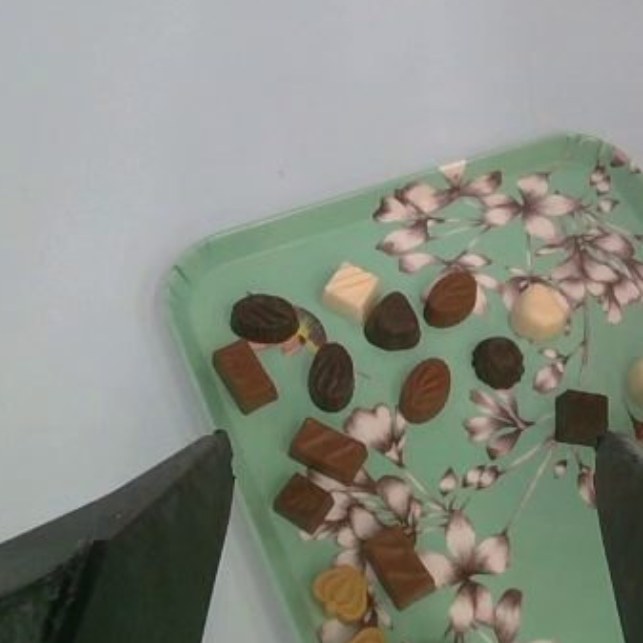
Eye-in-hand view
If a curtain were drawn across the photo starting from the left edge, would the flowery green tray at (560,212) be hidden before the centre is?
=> No
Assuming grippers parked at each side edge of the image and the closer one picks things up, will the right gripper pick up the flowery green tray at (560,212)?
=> Yes
